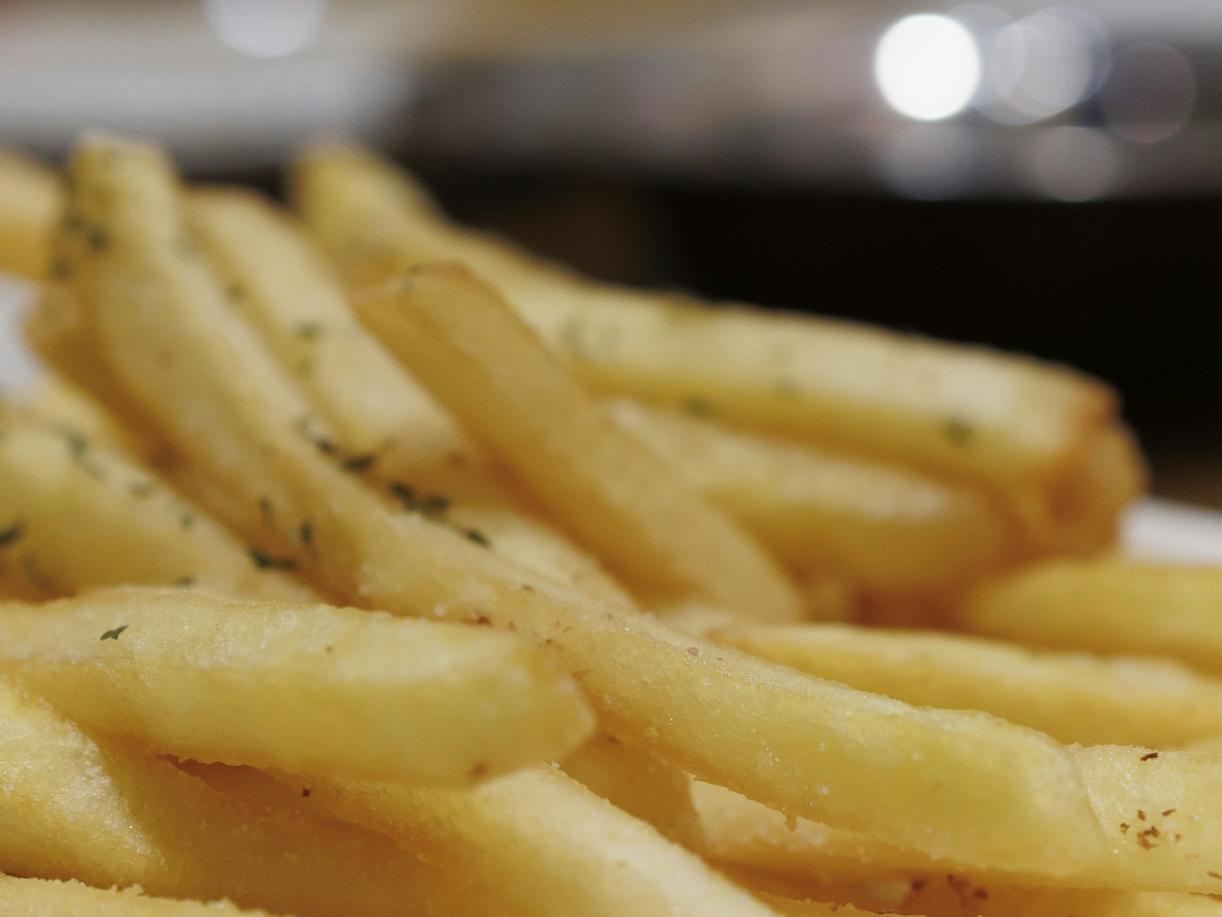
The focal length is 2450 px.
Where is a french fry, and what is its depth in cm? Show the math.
Pixel: (471, 581)
Opposite edges: (75, 285), (1080, 863)
Span in the image = √((1080 - 75)² + (863 - 285)²) = 1159 px
Physical span ≈ 8.0 cm
Depth = focal length · physical span / span in the image = 2450 · 8.0 / 1159 = 16.9 cm
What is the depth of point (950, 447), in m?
0.191
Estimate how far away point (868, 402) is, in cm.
19.2
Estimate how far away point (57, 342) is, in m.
0.193
